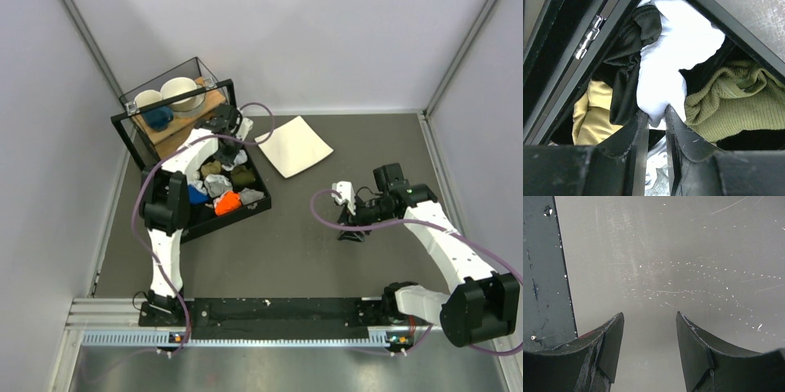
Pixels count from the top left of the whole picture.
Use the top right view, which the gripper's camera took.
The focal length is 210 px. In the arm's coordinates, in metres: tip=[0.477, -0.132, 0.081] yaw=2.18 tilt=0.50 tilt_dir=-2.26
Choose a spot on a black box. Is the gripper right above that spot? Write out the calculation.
Black box: at (615, 22)
Spot straight below the gripper: (656, 111)
Offset right in the image ~ -0.020 m
Offset up in the image ~ 0.064 m
Image right, in the arm's axes = (cos(yaw), sin(yaw)) = (cos(2.18), sin(2.18)) = (-0.572, 0.820)
Image up, in the arm's axes = (-sin(yaw), cos(yaw)) = (-0.820, -0.572)
Move = offset right * image right + offset up * image up = -0.020 * (-0.572, 0.820) + 0.064 * (-0.820, -0.572) = (-0.041, -0.053) m
Target = tip + move = (0.477, -0.132) + (-0.041, -0.053) = (0.436, -0.185) m
Distance to move = sqrt((-0.041)**2 + (-0.053)**2) = 0.067 m
Lined up (within 0.02 m)? 0.067 >= 0.02, so no
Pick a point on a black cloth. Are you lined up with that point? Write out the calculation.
Black cloth: at (625, 69)
Spot straight below the gripper: (656, 111)
Offset right in the image ~ -0.022 m
Offset up in the image ~ 0.031 m
Image right, in the arm's axes = (cos(yaw), sin(yaw)) = (cos(2.18), sin(2.18)) = (-0.572, 0.820)
Image up, in the arm's axes = (-sin(yaw), cos(yaw)) = (-0.820, -0.572)
Move = offset right * image right + offset up * image up = -0.022 * (-0.572, 0.820) + 0.031 * (-0.820, -0.572) = (-0.013, -0.036) m
Target = tip + move = (0.477, -0.132) + (-0.013, -0.036) = (0.464, -0.168) m
Distance to move = sqrt((-0.013)**2 + (-0.036)**2) = 0.038 m
Lined up (within 0.02 m)? 0.038 >= 0.02, so no
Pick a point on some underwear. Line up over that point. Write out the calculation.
Underwear: at (669, 53)
Spot straight below the gripper: (656, 111)
Offset right in the image ~ 0.009 m
Offset up in the image ~ 0.044 m
Image right, in the arm's axes = (cos(yaw), sin(yaw)) = (cos(2.18), sin(2.18)) = (-0.572, 0.820)
Image up, in the arm's axes = (-sin(yaw), cos(yaw)) = (-0.820, -0.572)
Move = offset right * image right + offset up * image up = 0.009 * (-0.572, 0.820) + 0.044 * (-0.820, -0.572) = (-0.041, -0.018) m
Target = tip + move = (0.477, -0.132) + (-0.041, -0.018) = (0.436, -0.150) m
Distance to move = sqrt((-0.041)**2 + (-0.018)**2) = 0.045 m
Lined up already (within 0.02 m)? 0.045 >= 0.02, so no
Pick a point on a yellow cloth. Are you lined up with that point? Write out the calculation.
Yellow cloth: at (592, 113)
Spot straight below the gripper: (656, 111)
Offset right in the image ~ -0.061 m
Offset up in the image ~ -0.018 m
Image right, in the arm's axes = (cos(yaw), sin(yaw)) = (cos(2.18), sin(2.18)) = (-0.572, 0.820)
Image up, in the arm's axes = (-sin(yaw), cos(yaw)) = (-0.820, -0.572)
Move = offset right * image right + offset up * image up = -0.061 * (-0.572, 0.820) + (-0.018) * (-0.820, -0.572) = (0.050, -0.040) m
Target = tip + move = (0.477, -0.132) + (0.050, -0.040) = (0.527, -0.172) m
Distance to move = sqrt(0.050**2 + (-0.040)**2) = 0.064 m
Lined up (within 0.02 m)? 0.064 >= 0.02, so no
